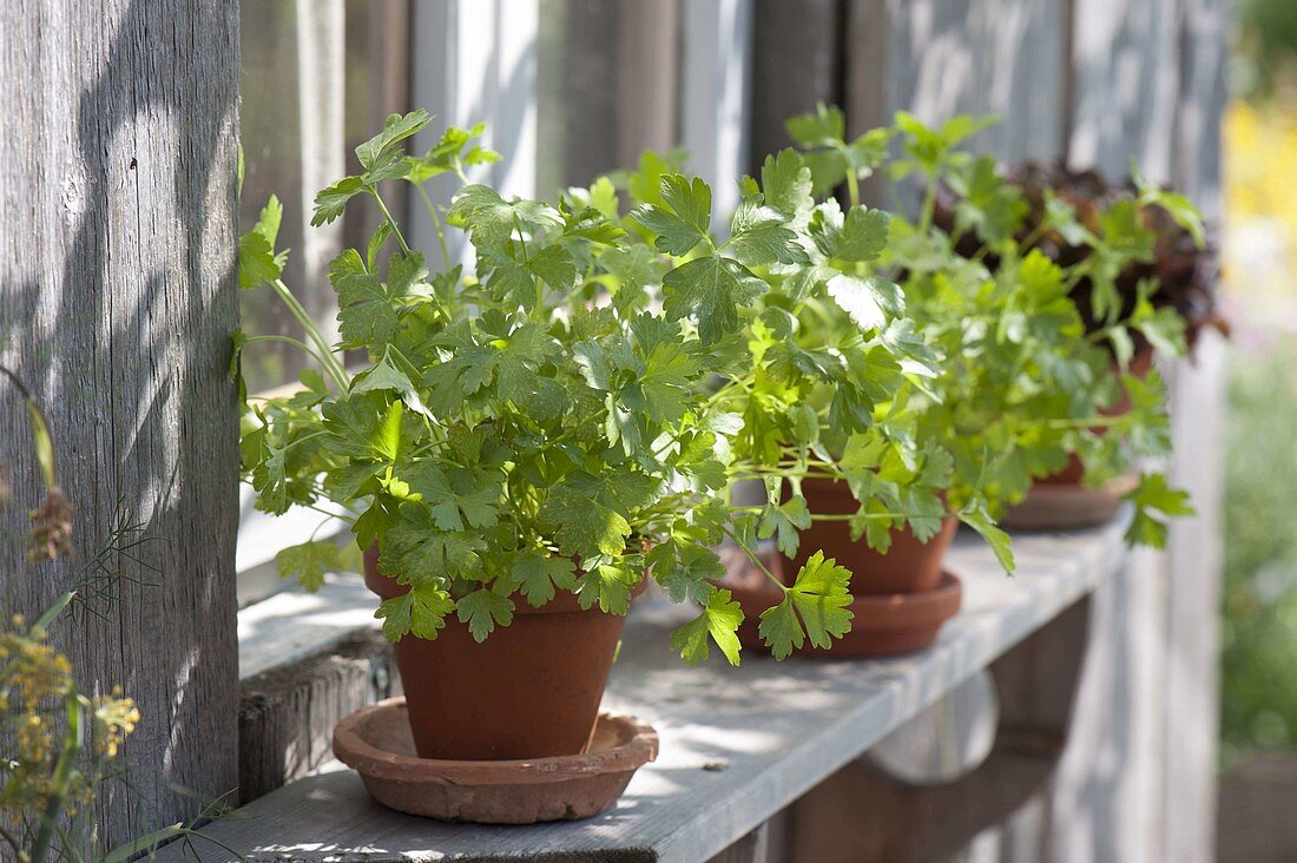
> Along its longest axis, how long is the terracotta saucer located at <489, 779>, in cm? A rough figure will do. Digits only.
17
> How far is the terracotta pot located at <505, 680> from me, looking through this camera, in cm? A rough figure will do. Digits only.
120
> Calculate the distance from the terracotta pot located at <505, 680> to the terracotta saucer located at <489, 779>. I need it in cm. A rough figure will do. Digits only.
5
